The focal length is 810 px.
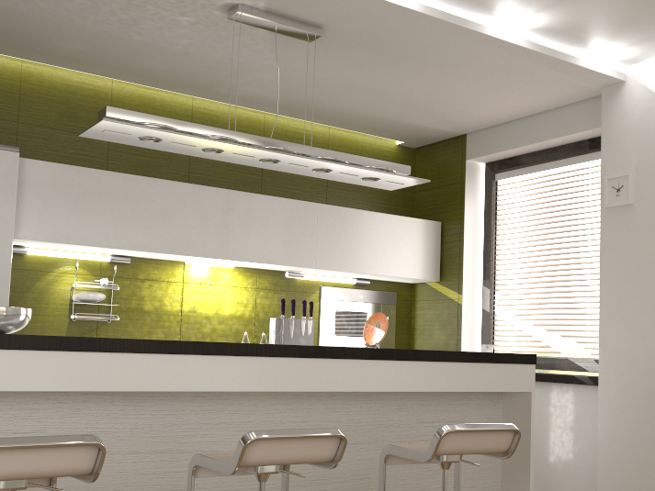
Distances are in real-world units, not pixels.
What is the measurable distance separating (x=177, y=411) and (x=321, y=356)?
64 centimetres

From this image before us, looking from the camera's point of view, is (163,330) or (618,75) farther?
(163,330)

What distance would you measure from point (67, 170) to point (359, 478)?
2.26 meters

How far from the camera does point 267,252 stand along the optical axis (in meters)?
5.08

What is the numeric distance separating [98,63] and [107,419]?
2.29m

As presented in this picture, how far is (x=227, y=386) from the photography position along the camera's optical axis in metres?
3.24

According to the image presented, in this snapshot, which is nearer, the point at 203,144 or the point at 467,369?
the point at 203,144

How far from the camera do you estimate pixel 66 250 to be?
4.72m

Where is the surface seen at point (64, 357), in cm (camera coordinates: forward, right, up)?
(290, -93, -40)

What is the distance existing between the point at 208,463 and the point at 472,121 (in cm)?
342

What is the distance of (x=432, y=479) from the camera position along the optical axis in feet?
13.2

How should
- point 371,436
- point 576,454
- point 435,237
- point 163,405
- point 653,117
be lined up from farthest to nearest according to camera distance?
point 435,237, point 576,454, point 653,117, point 371,436, point 163,405

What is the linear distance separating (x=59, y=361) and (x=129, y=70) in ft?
7.62

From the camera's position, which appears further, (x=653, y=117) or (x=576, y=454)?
(x=576, y=454)

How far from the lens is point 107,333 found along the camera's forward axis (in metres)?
4.83

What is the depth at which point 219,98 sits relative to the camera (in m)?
5.19

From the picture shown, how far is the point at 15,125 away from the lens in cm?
465

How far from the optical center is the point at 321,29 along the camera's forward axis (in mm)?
3979

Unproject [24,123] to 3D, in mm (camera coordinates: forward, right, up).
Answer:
(4679, -1715, 690)

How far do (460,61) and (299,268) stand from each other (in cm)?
171

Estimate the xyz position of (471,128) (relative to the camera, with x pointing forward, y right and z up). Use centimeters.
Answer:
(561, 99, 81)

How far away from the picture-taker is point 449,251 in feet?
19.0

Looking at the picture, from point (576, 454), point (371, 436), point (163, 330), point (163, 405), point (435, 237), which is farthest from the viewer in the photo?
point (435, 237)
